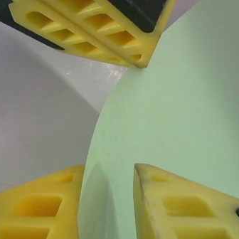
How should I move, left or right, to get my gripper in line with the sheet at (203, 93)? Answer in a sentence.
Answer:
Horizontally, the sheet at (203, 93) is offset from the gripper to the right.
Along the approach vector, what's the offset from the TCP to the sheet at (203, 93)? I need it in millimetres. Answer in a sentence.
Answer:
Moving straight along its axis, the tool tip reaches the level of the sheet at (203, 93) after 70 mm.
